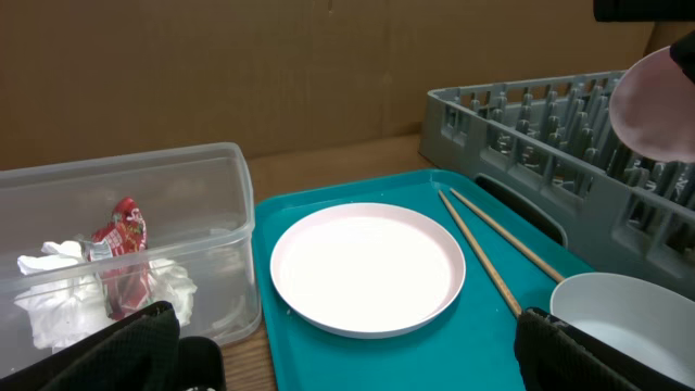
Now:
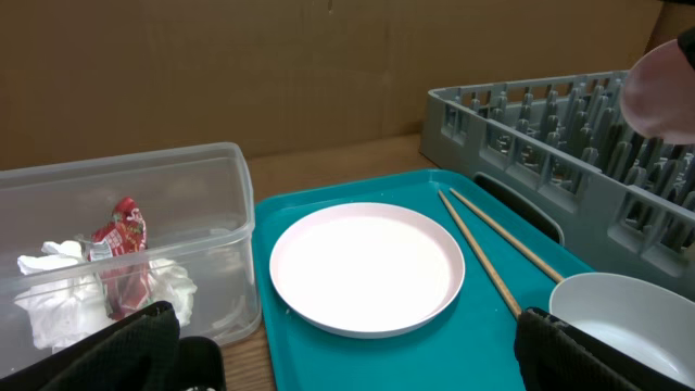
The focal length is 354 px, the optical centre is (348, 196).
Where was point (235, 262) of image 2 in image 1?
[235, 262]
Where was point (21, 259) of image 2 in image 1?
[21, 259]
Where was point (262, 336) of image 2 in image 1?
[262, 336]
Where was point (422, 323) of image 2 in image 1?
[424, 323]
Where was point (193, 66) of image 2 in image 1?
[193, 67]
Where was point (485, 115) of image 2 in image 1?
[485, 116]
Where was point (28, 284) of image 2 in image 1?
[28, 284]
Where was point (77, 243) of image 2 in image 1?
[77, 243]
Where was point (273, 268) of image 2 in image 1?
[273, 268]
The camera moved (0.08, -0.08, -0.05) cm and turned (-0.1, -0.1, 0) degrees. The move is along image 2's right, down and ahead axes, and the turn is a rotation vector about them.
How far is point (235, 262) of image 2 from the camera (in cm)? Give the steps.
In image 1: (235, 262)
Lens distortion: small
Without the rotation = (235, 262) rotated by (0.1, 0.1, 0) degrees = (236, 261)
Parallax in x = 236 − 235 = 1 px, too small to triangulate
Depth ≈ 25.5 cm
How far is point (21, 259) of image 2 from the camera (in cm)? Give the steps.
In image 1: (21, 259)
Lens distortion: small
Without the rotation = (21, 259) rotated by (0.1, 0.1, 0) degrees = (22, 258)
Parallax in x = 22 − 21 = 1 px, too small to triangulate
Depth ≈ 29.4 cm
